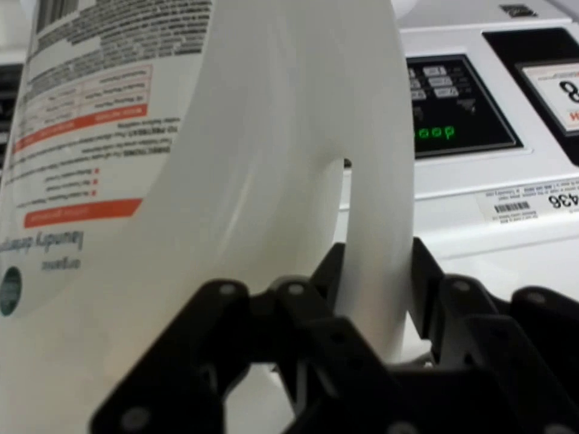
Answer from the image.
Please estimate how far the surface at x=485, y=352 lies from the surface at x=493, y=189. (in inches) 12.6 in
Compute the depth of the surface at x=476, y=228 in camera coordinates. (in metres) 0.356 m
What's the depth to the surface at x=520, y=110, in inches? 17.1 in
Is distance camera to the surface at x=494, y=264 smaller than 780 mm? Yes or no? yes
